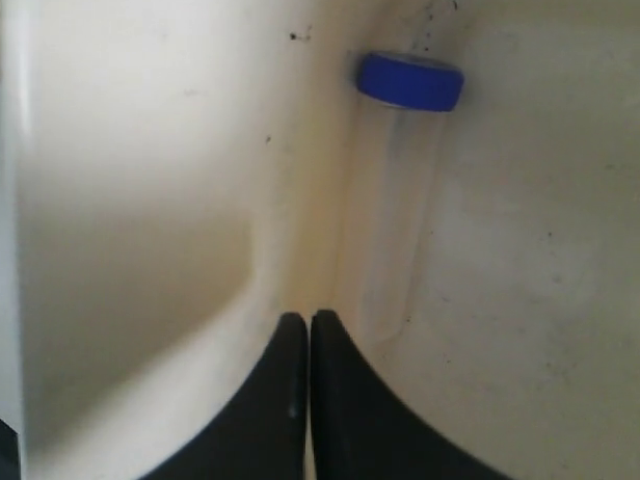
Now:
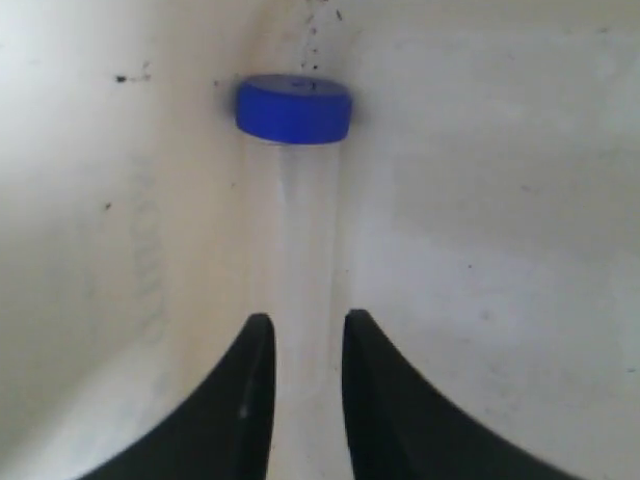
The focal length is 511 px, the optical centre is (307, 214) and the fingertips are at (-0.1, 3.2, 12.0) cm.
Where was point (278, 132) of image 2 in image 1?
[399, 96]
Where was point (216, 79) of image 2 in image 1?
[349, 48]
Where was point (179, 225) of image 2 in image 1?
[305, 169]
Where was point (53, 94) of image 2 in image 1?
[252, 40]
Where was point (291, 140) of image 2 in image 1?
[409, 104]
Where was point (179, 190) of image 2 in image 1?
[311, 139]
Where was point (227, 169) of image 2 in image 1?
[343, 128]
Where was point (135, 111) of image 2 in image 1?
[296, 66]
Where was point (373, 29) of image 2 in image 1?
[485, 20]
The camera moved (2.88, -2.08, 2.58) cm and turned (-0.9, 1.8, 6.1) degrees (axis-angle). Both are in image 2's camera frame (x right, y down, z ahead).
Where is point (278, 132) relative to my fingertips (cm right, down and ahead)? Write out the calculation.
In image 1: (399, 96)
Lens distortion: small
Corrected for the turn = (399, 96) rotated by (0.9, -1.8, -6.1) degrees = (369, 80)
Shift in x = 369 - 278 = 91 px
Pixels from centre = 369 - 307 = 62 px
Depth = (focal length * move right - pixels from centre * move ahead) / shift = (511 * 2.88 - 62 * 2.58) / 91 = (1471.68 - 159.96) / 91 = 1311.72 / 91 = 14.4 cm
Right of the camera = (x - centre x) * depth / focal length = (278 - 307) * 14.4 / 511 = -0.8 cm
Down from the camera = (y - centre y) * depth / focal length = (132 - 214) * 14.4 / 511 = -2.3 cm
Offset = (right, down, depth) - fingertips = (-0.8, -2.3, 14.4) - (-0.1, 3.2, 12.0) = (-0.7, -5.5, 2.4) cm
If I closed now, would that point be between the fingertips? no
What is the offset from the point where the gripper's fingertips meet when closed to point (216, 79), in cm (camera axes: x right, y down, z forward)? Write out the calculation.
In image 1: (349, 48)
Lens distortion: small
Corrected for the turn = (349, 48) rotated by (0.9, -1.8, -6.1) degrees = (315, 37)
Shift in x = 315 - 216 = 99 px
Pixels from centre = 315 - 307 = 8 px
Depth = (focal length * move right - pixels from centre * move ahead) / shift = (511 * 2.88 - 8 * 2.58) / 99 = (1471.68 - 20.64) / 99 = 1451.04 / 99 = 14.7 cm
Right of the camera = (x - centre x) * depth / focal length = (216 - 307) * 14.7 / 511 = -2.6 cm
Down from the camera = (y - centre y) * depth / focal length = (79 - 214) * 14.7 / 511 = -3.9 cm
Offset = (right, down, depth) - fingertips = (-2.6, -3.9, 14.7) - (-0.1, 3.2, 12.0) = (-2.5, -7.1, 2.7) cm
If I closed now, would that point be between the fingertips? no
